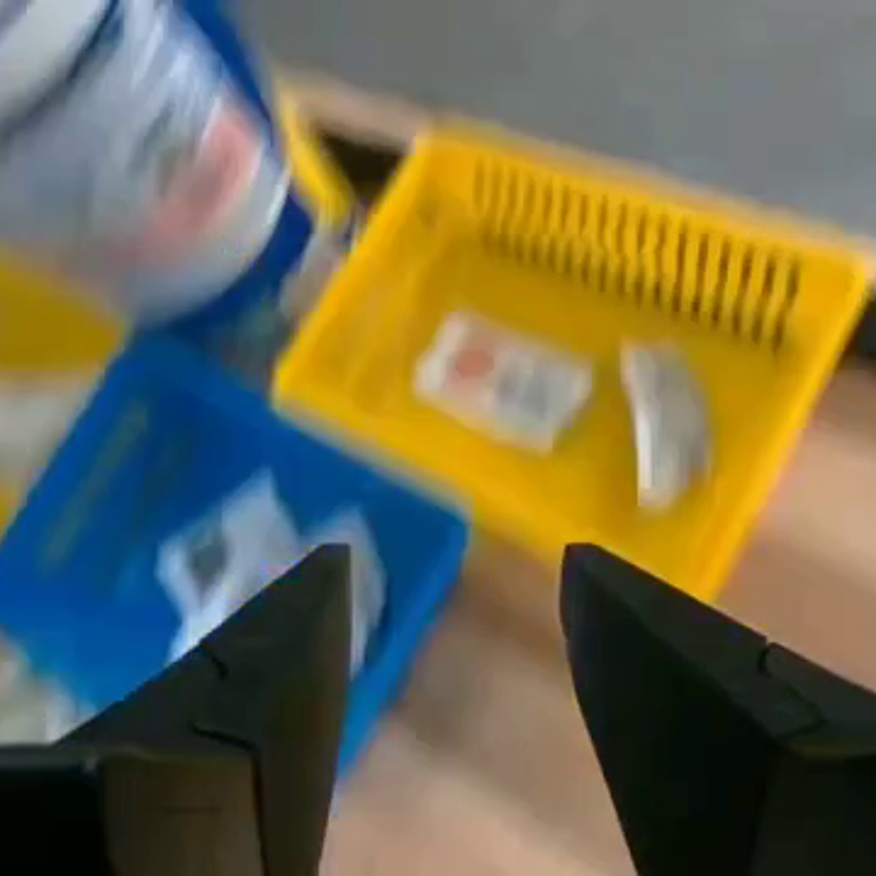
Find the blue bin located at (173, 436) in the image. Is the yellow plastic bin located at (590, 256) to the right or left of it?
right
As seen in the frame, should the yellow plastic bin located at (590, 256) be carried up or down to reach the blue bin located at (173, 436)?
down
